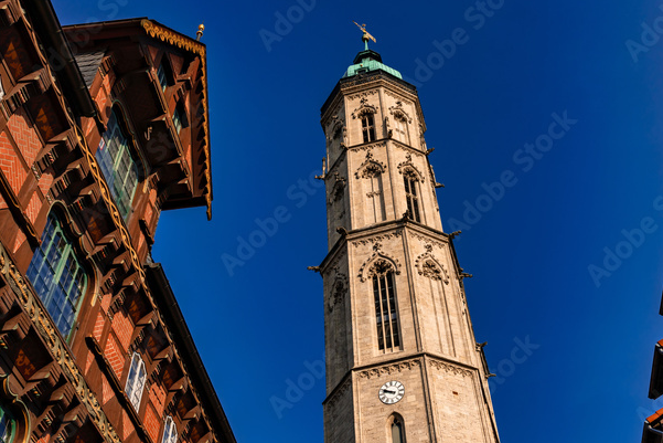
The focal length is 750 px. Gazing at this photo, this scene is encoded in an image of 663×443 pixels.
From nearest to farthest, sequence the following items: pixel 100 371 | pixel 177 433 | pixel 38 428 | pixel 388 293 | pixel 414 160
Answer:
pixel 38 428 → pixel 100 371 → pixel 177 433 → pixel 388 293 → pixel 414 160

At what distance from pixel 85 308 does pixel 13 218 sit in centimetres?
300

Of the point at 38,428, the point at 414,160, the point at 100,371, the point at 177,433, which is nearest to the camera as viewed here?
the point at 38,428

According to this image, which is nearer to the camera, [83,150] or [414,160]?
[83,150]

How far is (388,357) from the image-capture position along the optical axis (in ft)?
138

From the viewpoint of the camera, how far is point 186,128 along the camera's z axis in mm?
22077

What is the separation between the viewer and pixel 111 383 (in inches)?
614

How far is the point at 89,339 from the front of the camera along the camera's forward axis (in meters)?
14.8

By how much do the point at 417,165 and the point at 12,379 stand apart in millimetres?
46234

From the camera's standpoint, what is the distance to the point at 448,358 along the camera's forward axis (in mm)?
41801

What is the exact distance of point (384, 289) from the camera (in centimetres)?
4625

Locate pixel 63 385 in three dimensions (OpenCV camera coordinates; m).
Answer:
(-4.55, 2.78, 13.28)

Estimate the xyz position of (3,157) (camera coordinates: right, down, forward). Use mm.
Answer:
(-5380, -1062, 12850)

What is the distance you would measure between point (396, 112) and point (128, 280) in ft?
154

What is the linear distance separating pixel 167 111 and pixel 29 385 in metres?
8.36

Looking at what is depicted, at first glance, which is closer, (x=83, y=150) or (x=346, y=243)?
(x=83, y=150)

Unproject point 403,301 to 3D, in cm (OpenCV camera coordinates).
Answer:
(429, 470, 4458)

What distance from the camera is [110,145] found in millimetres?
17662

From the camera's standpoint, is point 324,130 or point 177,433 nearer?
point 177,433

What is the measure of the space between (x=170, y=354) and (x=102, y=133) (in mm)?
5584

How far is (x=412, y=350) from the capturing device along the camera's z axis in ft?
137

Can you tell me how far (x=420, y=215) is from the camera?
52.3 meters

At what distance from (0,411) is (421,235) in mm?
38804
